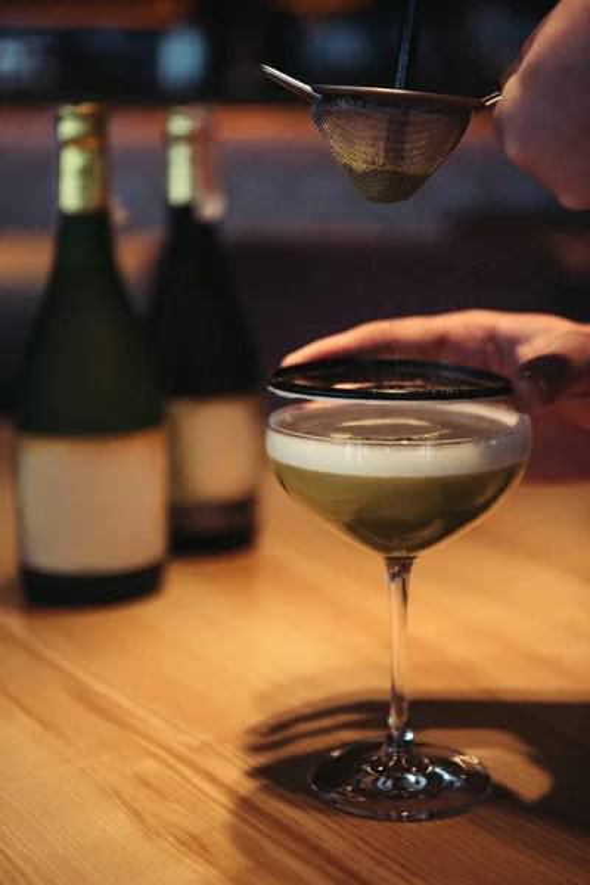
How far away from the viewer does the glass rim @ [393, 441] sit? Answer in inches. 30.9 in
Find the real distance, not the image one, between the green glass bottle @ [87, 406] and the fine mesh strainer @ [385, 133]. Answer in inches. 11.6 in
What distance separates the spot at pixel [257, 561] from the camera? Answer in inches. 42.8 in
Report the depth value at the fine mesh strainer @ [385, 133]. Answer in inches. 31.6 in
